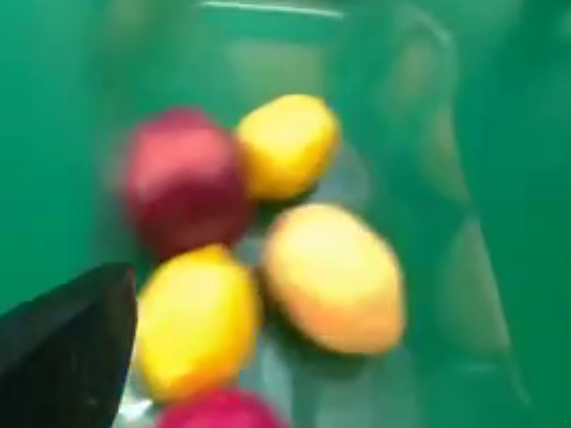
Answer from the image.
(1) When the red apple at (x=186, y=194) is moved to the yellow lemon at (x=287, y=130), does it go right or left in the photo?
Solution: right
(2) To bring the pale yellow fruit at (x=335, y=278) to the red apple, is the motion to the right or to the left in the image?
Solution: left
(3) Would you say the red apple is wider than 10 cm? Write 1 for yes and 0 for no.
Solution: 0
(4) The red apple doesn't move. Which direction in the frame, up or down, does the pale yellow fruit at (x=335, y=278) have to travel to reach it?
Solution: up
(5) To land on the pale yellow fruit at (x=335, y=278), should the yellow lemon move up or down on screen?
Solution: down
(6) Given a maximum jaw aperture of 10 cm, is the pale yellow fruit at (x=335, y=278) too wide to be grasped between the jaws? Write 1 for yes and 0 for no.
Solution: 0
